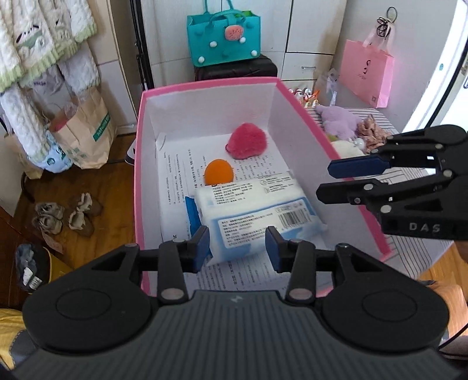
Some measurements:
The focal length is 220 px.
true width of the orange ball (inches): 1.5
foreground pick, the orange ball vs the fluffy pink pompom: orange ball
depth to the pink box (inches): 11.6
the white-and-blue tissue pack at x=257, y=210 ↔ the orange ball at x=218, y=176 distance (inches): 2.7
which farther the white-and-blue tissue pack vs the teal bag: teal bag
Distance (the fluffy pink pompom at x=247, y=140, the teal bag at x=224, y=35) (inches): 25.3
